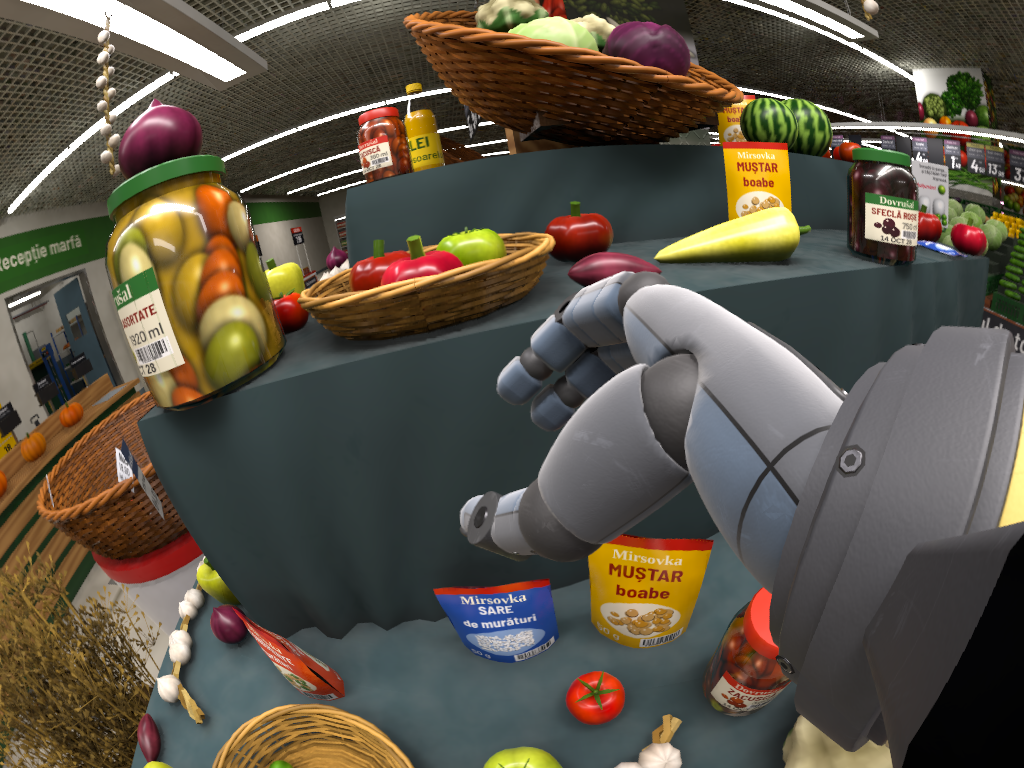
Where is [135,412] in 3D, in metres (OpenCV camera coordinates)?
(-1.172, 0.089, 0.856)

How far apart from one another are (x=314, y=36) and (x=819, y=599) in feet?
14.595

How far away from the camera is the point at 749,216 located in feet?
1.034

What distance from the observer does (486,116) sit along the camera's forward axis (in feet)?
1.770

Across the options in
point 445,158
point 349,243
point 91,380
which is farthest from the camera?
point 91,380

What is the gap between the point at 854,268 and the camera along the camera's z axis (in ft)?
0.937

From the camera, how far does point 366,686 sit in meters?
0.284

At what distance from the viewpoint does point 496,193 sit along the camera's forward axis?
1.499ft

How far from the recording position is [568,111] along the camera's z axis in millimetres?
440

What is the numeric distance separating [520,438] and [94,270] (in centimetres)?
727.4

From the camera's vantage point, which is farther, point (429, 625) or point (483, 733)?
point (429, 625)

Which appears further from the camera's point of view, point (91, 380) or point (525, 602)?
point (91, 380)

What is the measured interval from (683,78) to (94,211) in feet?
25.233

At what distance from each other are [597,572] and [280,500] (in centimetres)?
25.1

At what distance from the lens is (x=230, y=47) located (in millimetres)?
806

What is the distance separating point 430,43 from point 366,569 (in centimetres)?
64.7

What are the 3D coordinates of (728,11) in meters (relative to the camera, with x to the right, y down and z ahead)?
(2.354, -4.050, 2.538)

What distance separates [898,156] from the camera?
9.16 inches

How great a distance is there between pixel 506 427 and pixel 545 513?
0.196 m

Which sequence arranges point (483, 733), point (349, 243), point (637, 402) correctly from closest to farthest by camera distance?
point (637, 402) → point (483, 733) → point (349, 243)

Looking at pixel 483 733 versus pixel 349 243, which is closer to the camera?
pixel 483 733

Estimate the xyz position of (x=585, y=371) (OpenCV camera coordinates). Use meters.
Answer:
(0.029, -0.005, 0.156)

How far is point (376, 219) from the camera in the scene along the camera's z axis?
1.426ft
